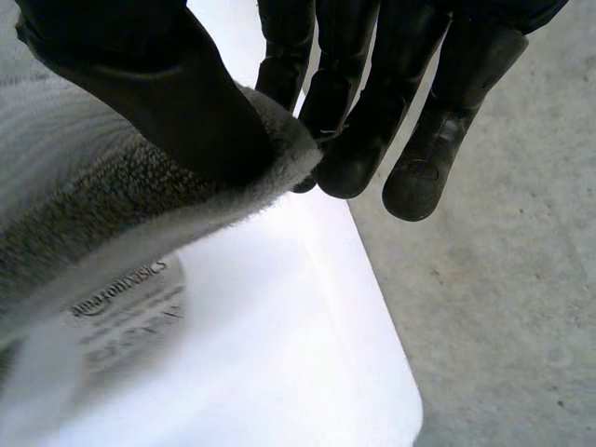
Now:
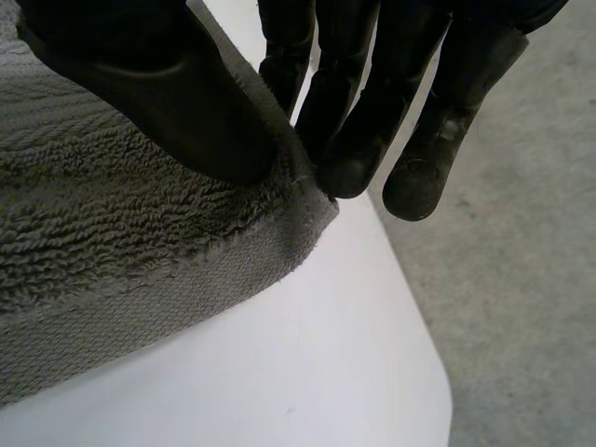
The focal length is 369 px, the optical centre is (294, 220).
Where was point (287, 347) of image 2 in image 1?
[284, 361]
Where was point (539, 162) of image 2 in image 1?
[487, 248]
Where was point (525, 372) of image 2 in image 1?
[479, 404]
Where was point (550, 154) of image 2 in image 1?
[494, 243]
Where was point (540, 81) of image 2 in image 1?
[486, 192]
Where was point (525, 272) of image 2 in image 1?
[478, 327]
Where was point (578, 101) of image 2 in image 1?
[511, 209]
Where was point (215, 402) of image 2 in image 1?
[242, 382]
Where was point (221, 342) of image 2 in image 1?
[247, 354]
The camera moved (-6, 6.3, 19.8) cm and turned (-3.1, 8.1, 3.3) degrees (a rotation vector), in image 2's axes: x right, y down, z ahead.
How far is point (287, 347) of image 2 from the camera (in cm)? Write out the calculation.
In image 1: (284, 361)
Lens distortion: small
With the camera's turn undone = (284, 361) rotated by (3.1, -8.1, -3.3) degrees = (240, 342)
Shift in x = 240 − 287 = -47 px
Pixels from centre = 240 − 294 = -54 px
Depth = (focal length × move right − pixels from centre × move ahead) ÷ shift = (369 × (-6) − (-54) × 19.8) ÷ (-47) = (-2214 − (-1069.2)) ÷ (-47) = -1144.8 ÷ (-47) = 24.4 cm
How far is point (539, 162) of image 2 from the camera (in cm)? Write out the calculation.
In image 1: (487, 248)
Lens distortion: small
With the camera's turn undone = (487, 248) rotated by (3.1, -8.1, -3.3) degrees = (425, 218)
Shift in x = 425 − 539 = -114 px
Pixels from centre = 425 − 294 = 131 px
Depth = (focal length × move right − pixels from centre × move ahead) ÷ shift = (369 × (-6) − 131 × 19.8) ÷ (-114) = (-2214 − 2593.8) ÷ (-114) = -4807.8 ÷ (-114) = 42.2 cm
